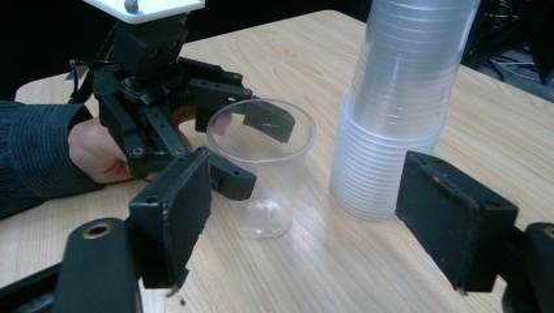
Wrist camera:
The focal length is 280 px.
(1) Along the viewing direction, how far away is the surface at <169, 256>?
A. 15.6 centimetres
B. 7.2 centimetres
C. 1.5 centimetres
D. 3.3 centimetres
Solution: B
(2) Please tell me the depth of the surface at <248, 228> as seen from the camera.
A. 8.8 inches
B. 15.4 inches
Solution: A
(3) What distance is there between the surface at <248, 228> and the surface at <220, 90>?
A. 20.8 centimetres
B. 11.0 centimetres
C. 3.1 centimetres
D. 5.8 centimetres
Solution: B
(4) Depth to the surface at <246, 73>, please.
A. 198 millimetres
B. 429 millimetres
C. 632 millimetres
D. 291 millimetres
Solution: B
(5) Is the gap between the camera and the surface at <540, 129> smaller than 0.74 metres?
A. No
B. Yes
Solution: B
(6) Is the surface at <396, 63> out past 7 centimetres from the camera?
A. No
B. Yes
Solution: B
